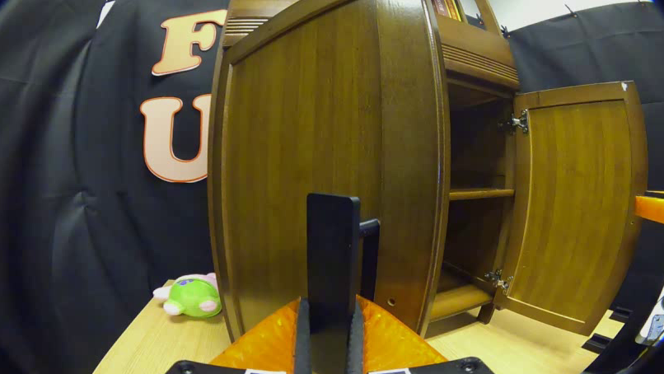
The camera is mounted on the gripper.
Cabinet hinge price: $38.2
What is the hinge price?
$38.2
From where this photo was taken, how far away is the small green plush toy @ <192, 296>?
about 546 millimetres
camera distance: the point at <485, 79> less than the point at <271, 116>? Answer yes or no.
no
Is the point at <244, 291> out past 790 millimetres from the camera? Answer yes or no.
no
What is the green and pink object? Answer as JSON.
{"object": "plush toy"}
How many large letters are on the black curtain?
Two letters
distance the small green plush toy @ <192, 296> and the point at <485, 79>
about 861 millimetres
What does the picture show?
A robot gripper's view of a wooden cabinet with an open door, with a soft toy to its left and large letters on a black curtain behind.
